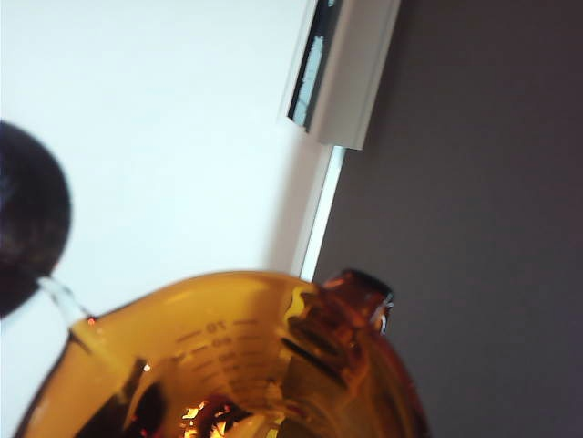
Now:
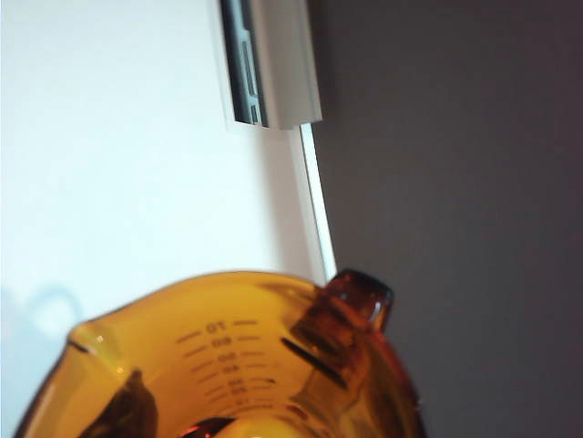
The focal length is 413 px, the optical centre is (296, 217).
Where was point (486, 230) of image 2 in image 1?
[471, 315]
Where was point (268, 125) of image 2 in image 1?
[309, 132]
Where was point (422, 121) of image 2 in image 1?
[452, 192]
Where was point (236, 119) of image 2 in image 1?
[288, 115]
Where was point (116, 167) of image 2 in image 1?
[172, 114]
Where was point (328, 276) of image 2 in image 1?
hidden
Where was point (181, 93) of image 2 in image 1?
[254, 69]
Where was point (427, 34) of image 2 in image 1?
[489, 116]
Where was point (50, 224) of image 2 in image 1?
[93, 144]
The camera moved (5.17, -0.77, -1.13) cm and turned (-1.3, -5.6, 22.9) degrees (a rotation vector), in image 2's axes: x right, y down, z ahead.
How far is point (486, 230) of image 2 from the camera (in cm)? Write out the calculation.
Match in image 1: (471, 315)
Lens distortion: small
Corrected for the turn = (471, 315) rotated by (1.3, 5.6, -22.9) degrees = (543, 223)
Disparity in x = 543 − 486 = 57 px
Pixels from centre = 543 − 296 = 247 px
Depth = (focal length × move right − pixels from centre × move ahead) / disparity = (413 × 5.17 − 247 × (-1.13)) / 57 = (2135.21 − (-279.11)) / 57 = 2414.32 / 57 = 42.4 cm
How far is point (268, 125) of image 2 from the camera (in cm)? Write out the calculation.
Match in image 1: (309, 132)
Lens distortion: small
Corrected for the turn = (309, 132) rotated by (1.3, 5.6, -22.9) degrees = (312, 116)
Disparity in x = 312 − 268 = 44 px
Pixels from centre = 312 − 296 = 16 px
Depth = (focal length × move right − pixels from centre × move ahead) / disparity = (413 × 5.17 − 16 × (-1.13)) / 44 = (2135.21 − (-18.08)) / 44 = 2153.29 / 44 = 48.9 cm
